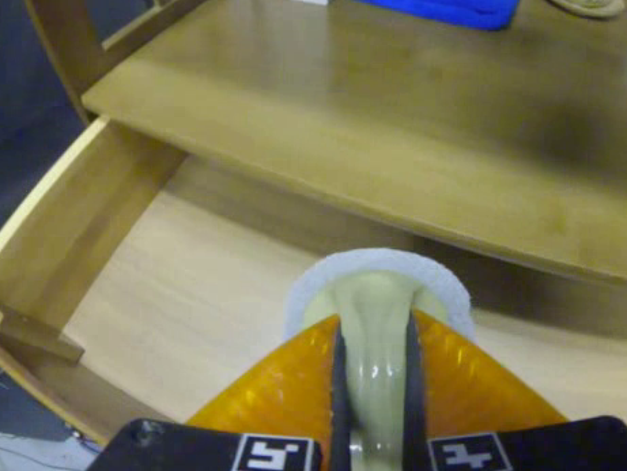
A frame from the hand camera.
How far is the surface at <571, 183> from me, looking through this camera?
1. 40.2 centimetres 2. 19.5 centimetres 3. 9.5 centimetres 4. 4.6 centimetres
2
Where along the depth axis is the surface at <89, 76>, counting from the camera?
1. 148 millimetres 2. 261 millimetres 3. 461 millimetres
2
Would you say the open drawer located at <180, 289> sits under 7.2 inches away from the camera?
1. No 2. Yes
1
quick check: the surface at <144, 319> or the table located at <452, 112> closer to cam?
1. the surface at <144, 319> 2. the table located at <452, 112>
2
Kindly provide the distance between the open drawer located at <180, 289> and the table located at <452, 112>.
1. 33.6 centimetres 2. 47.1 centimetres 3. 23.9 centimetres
3
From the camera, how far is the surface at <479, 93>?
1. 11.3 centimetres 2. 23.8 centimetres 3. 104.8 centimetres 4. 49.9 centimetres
2
